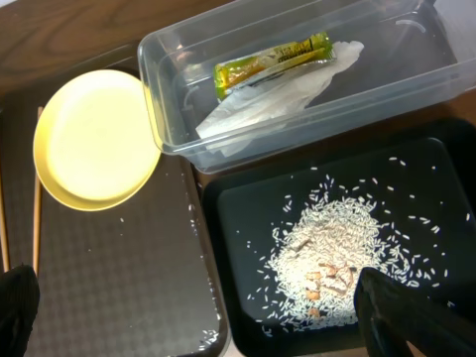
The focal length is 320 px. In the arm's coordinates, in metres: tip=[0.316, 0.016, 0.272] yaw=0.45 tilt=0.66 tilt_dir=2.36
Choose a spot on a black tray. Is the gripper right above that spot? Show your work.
Black tray: at (456, 189)
Spot straight below the gripper: (255, 253)
Gap right in the image ≈ 0.203 m
Gap up in the image ≈ 0.066 m
Image right, in the arm's axes = (cos(yaw), sin(yaw)) = (cos(0.45), sin(0.45)) = (0.900, 0.435)
Image up, in the arm's axes = (-sin(yaw), cos(yaw)) = (-0.435, 0.900)
Move = gap right · image right + gap up · image up = 0.203 · (0.900, 0.435) + 0.066 · (-0.435, 0.900) = (0.154, 0.148) m
New position = tip + move = (0.316, 0.016) + (0.154, 0.148) = (0.470, 0.164) m
Length of the move = √(0.154² + 0.148²) = 0.214 m
Lined up (within 0.02 m)? 0.214 ≥ 0.02, so no
